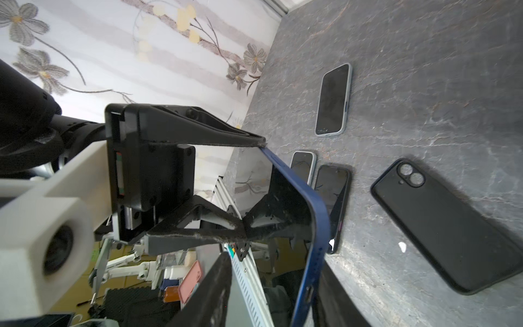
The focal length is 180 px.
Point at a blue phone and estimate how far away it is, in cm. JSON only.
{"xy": [276, 200], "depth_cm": 10.9}
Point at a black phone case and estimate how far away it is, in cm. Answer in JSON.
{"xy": [474, 257], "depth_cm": 20.3}
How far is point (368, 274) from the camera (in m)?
0.28
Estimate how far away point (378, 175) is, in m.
0.31
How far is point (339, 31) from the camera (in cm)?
46.2
